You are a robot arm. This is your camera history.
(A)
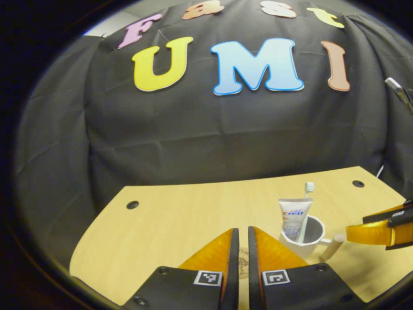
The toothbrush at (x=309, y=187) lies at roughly 21.1 cm from the camera.
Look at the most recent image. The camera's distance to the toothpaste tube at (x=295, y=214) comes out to 17.6 cm.
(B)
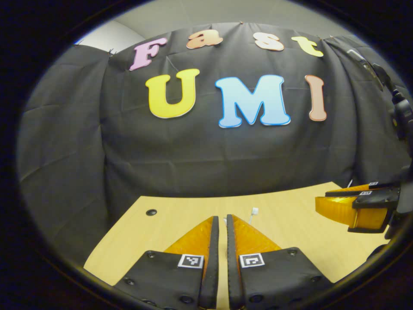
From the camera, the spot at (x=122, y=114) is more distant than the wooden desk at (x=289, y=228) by 38.2 cm.
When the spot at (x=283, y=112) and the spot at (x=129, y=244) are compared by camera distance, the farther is the spot at (x=283, y=112).
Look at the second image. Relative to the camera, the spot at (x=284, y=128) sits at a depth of 66.6 cm.
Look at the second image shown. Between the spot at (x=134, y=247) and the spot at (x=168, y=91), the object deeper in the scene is the spot at (x=168, y=91).
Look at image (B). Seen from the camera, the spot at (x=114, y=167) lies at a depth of 85.9 cm.
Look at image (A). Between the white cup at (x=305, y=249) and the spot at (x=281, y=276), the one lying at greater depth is the white cup at (x=305, y=249).
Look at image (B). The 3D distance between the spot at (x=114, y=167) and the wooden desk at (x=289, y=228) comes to 112.2 cm.
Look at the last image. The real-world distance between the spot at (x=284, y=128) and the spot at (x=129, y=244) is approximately 97.8 cm.
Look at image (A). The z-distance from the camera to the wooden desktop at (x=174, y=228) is 38.5 cm.
